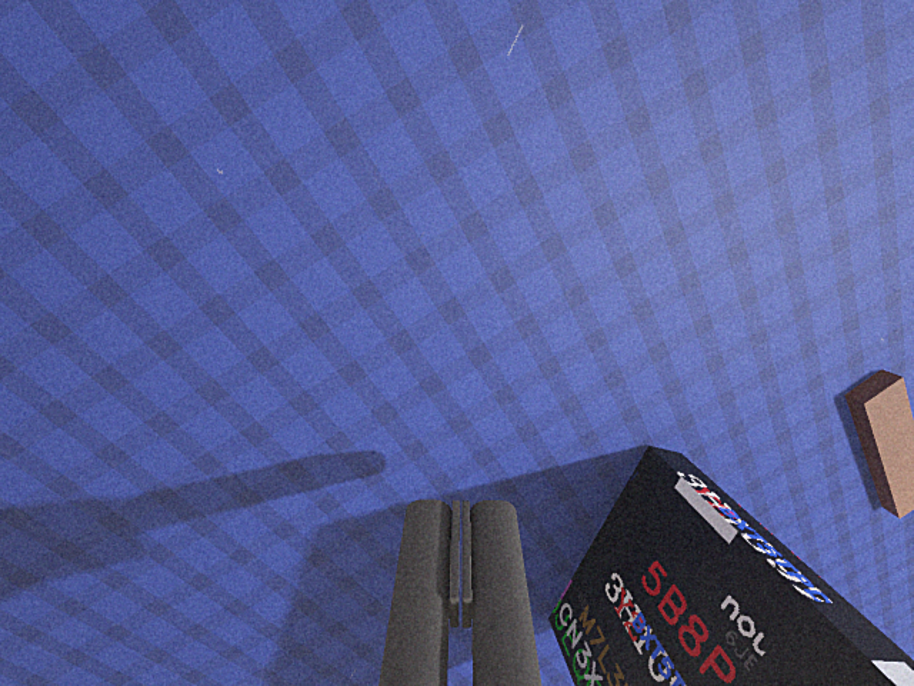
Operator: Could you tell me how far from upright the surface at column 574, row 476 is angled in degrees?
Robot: 90
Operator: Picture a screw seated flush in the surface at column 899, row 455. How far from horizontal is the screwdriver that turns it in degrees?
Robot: 90
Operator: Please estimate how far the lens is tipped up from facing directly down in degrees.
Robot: 24
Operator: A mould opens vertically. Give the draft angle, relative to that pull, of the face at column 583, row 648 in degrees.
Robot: 0
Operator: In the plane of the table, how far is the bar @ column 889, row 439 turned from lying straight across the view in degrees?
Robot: 53
